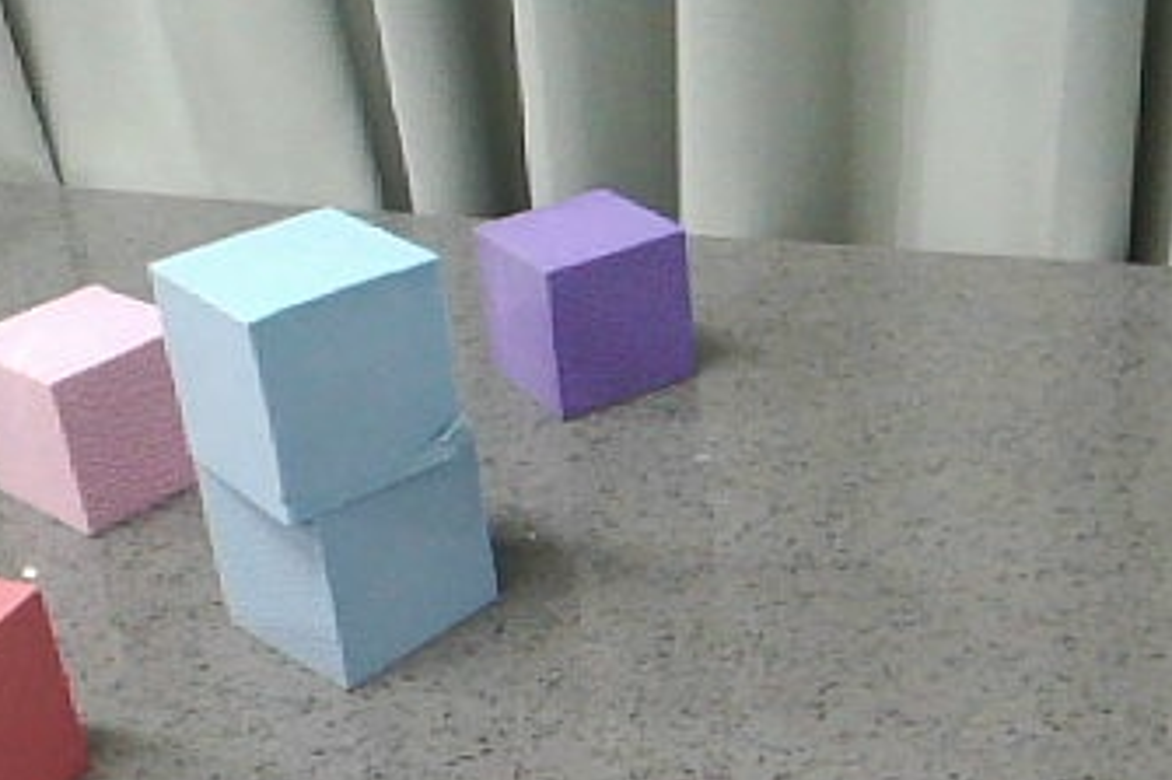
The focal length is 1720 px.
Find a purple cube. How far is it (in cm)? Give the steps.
Location: (586, 274)
Edges: (491, 332), (688, 271)
Size in the image = √((688 − 491)² + (332 − 271)²) = 206 px
True size ≈ 7.9 cm
Depth = focal length × true size / size in the image = 1720 × 7.9 / 206 = 66.0 cm
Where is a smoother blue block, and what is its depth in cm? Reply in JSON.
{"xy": [306, 327], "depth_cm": 44.9}
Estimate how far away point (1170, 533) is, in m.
0.532
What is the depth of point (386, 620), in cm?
50.4
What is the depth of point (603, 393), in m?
0.639
